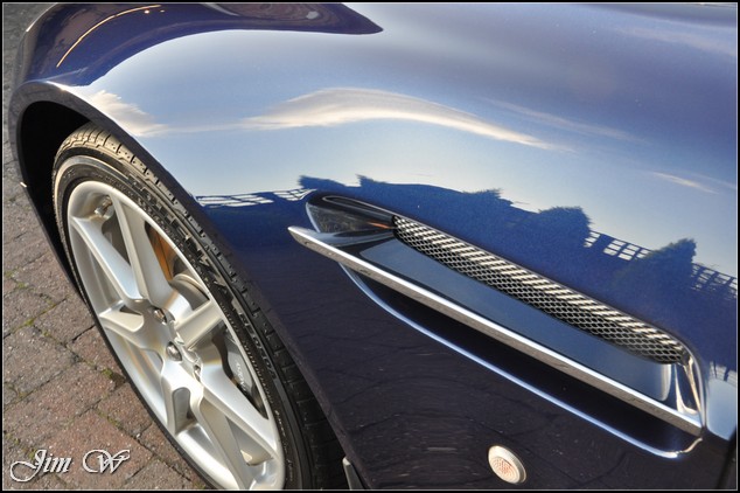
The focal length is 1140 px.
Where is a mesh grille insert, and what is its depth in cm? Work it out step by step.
Pixel: (540, 293)
Opposite edges: (393, 221), (681, 356)
Size in the image = sqrt((681 - 393)^2 + (356 - 221)^2) = 318 px
Actual size: about 29.7 cm
Depth = focal length * actual size / size in the image = 1140 * 29.7 / 318 = 106.5 cm
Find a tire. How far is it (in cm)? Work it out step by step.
Pixel: (186, 324)
Opposite edges: (63, 145), (294, 485)
Size in the image = sqrt((294 - 63)^2 + (485 - 145)^2) = 411 px
Actual size: about 54.3 cm
Depth = focal length * actual size / size in the image = 1140 * 54.3 / 411 = 150.6 cm
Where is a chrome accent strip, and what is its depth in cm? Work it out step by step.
Pixel: (498, 332)
Opposite edges: (288, 230), (698, 430)
Size in the image = sqrt((698 - 288)^2 + (430 - 230)^2) = 456 px
Actual size: about 43.1 cm
Depth = focal length * actual size / size in the image = 1140 * 43.1 / 456 = 107.8 cm
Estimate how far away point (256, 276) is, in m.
1.25
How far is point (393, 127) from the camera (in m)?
1.14
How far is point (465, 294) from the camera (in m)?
1.10
